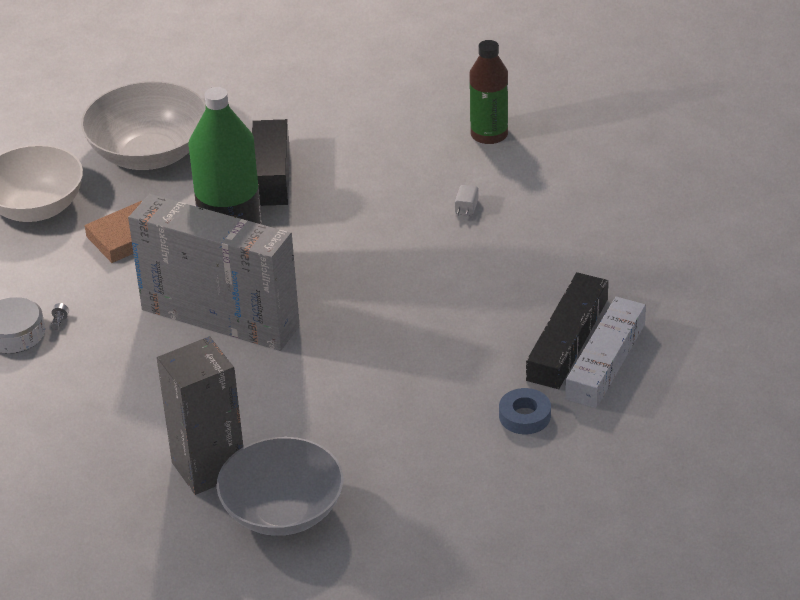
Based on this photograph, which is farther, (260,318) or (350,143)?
(350,143)

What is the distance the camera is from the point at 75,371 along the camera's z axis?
2.893m

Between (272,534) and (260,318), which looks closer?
(272,534)

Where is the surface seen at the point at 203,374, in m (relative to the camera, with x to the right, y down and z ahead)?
(-0.238, 0.090, 2.606)

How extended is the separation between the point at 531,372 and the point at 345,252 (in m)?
0.379

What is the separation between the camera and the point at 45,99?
11.082 ft

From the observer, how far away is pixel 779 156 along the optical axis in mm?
3202

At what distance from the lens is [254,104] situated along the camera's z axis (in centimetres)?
334.8

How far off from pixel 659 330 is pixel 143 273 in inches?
27.84

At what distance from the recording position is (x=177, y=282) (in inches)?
114.74

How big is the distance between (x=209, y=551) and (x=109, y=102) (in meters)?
0.914

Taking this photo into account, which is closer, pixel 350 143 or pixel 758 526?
pixel 758 526

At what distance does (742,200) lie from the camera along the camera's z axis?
3125 mm

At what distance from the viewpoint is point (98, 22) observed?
139.36 inches

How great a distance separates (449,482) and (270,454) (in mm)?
229

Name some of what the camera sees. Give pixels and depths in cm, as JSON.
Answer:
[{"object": "box", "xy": [200, 411], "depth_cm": 262.8}, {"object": "bottle", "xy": [488, 95], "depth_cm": 319.1}]

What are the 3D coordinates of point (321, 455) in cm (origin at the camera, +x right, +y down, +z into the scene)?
(-9.9, 19.5, 269.8)

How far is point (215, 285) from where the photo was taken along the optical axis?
288.4 centimetres
